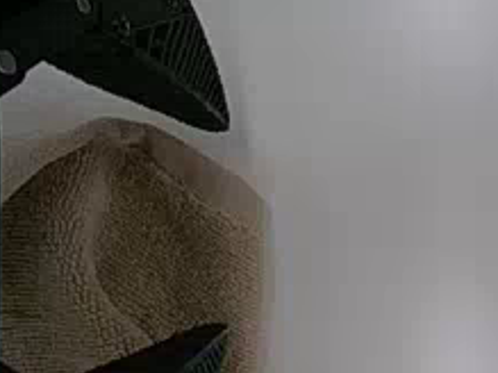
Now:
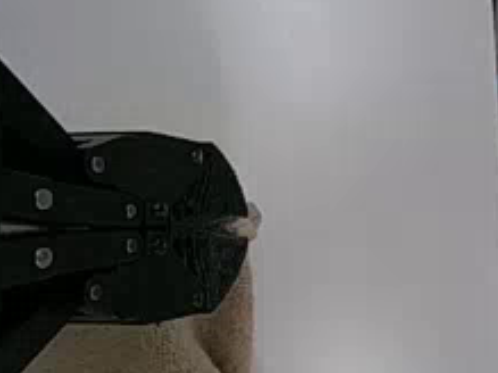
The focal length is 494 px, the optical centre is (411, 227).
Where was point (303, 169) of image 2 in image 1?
[469, 165]
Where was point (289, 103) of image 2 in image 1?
[464, 88]
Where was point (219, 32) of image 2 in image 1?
[396, 4]
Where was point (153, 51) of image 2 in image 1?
[325, 27]
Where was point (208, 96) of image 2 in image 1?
[377, 80]
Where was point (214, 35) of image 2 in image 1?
[391, 7]
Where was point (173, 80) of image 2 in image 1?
[343, 61]
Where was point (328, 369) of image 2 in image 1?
out of view
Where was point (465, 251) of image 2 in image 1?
out of view
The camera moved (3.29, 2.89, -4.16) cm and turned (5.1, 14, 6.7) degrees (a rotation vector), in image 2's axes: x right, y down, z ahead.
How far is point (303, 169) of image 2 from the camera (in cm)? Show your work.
Same point in image 1: (469, 165)
Lens distortion: small
Without the rotation = (469, 165) rotated by (-5.1, -14, -6.7) degrees = (343, 210)
Shift in y = 210 - 169 = 41 px
Pixels from centre = 210 - 227 = -17 px
Depth = (focal length * move down - pixels from centre * move ahead) / shift = (494 * 2.89 - (-17) * (-4.16)) / 41 = (1427.66 - 70.72) / 41 = 1356.94 / 41 = 33.1 cm
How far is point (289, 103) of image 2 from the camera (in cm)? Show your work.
Same point in image 1: (464, 88)
Lens distortion: small
Without the rotation = (464, 88) rotated by (-5.1, -14, -6.7) degrees = (329, 136)
Shift in x = 329 - 289 = 40 px
Pixels from centre = 329 - 411 = -82 px
Depth = (focal length * move right - pixels from centre * move ahead) / shift = (494 * 3.29 - (-82) * (-4.16)) / 40 = (1625.26 - 341.12) / 40 = 1284.14 / 40 = 32.1 cm
